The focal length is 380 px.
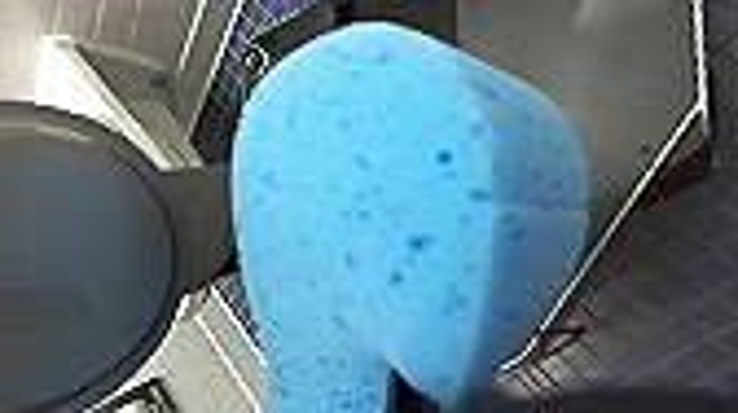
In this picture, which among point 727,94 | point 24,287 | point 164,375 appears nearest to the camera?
point 24,287

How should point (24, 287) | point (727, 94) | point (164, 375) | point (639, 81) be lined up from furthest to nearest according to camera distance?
1. point (164, 375)
2. point (727, 94)
3. point (639, 81)
4. point (24, 287)

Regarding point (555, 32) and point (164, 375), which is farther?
point (164, 375)

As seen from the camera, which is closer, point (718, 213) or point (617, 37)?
point (617, 37)

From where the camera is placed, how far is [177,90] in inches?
48.05

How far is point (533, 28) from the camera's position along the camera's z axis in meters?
0.429

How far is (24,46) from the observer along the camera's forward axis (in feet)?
2.878

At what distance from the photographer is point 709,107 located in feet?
1.177

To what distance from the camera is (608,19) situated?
38.8cm

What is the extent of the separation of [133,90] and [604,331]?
1.237m

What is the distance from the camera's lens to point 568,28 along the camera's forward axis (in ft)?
1.341

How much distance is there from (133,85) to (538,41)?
1012 millimetres

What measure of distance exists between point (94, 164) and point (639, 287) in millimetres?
800

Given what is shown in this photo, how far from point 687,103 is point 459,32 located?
0.823ft

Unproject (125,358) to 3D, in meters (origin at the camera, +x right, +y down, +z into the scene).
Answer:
(-0.101, 0.064, 0.165)

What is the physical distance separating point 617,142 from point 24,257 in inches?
18.46

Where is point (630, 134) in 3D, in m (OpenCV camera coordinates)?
(0.274, -0.076, 0.384)

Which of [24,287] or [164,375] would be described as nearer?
[24,287]

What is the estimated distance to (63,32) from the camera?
0.901m

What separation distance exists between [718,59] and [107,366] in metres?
0.797

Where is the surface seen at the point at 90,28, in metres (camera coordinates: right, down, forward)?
(-0.668, -0.451, 0.947)

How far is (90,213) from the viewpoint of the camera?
15.0cm

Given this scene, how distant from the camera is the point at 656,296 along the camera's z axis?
0.652 m
